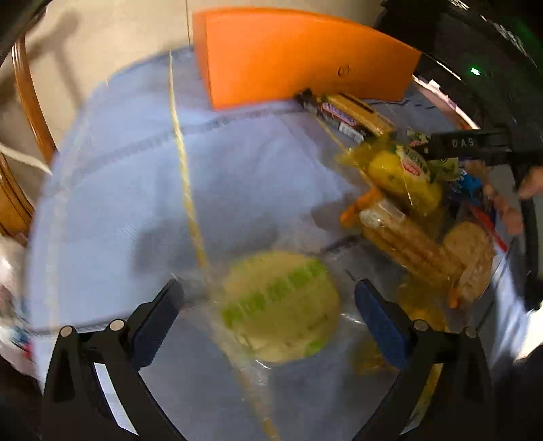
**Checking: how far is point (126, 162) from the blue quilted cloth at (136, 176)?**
About 25 millimetres.

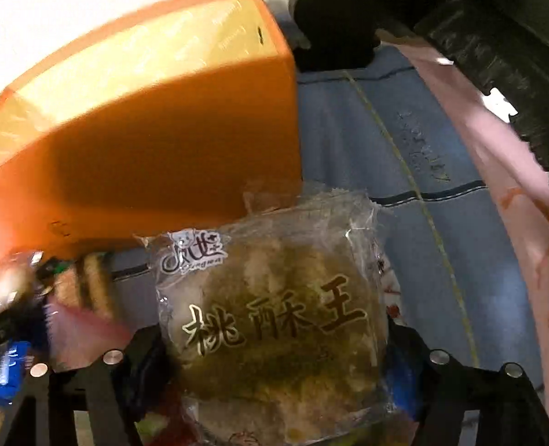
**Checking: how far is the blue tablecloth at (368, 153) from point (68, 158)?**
About 213 millimetres.

